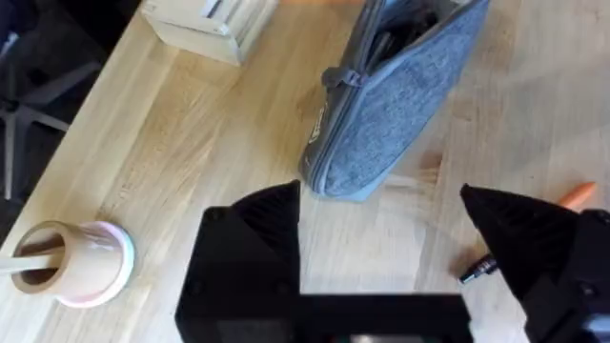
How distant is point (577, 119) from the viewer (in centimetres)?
33.1

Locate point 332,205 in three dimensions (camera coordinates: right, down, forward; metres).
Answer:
(0.029, 0.029, 0.334)

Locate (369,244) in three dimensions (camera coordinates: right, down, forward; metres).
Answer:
(0.061, 0.063, 0.316)

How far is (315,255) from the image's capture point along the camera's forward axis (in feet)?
1.048

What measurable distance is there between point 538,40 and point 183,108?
0.392 m

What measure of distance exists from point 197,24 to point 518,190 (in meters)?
0.352

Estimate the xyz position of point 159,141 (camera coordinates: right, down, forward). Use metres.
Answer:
(-0.158, -0.037, 0.385)

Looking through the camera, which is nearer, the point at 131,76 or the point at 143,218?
the point at 143,218

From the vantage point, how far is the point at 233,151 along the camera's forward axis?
369mm

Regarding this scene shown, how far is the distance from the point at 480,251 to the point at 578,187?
10.5cm

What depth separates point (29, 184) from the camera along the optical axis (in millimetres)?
1441

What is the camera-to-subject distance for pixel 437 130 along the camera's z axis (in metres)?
0.346

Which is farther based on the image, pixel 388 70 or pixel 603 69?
pixel 603 69

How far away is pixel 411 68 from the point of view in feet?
0.923

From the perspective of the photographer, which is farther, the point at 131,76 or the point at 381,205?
the point at 131,76

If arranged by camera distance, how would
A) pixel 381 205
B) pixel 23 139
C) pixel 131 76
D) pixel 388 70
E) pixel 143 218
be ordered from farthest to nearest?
1. pixel 23 139
2. pixel 131 76
3. pixel 143 218
4. pixel 381 205
5. pixel 388 70

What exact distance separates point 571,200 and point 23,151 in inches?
69.92

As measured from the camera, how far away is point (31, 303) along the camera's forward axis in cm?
34.1

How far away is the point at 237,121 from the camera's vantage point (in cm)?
38.0

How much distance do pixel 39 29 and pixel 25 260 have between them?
6.949 feet

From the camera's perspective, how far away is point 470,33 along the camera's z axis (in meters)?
0.293

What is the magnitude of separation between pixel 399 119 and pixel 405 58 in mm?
49

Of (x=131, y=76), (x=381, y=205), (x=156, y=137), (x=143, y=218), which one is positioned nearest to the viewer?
(x=381, y=205)
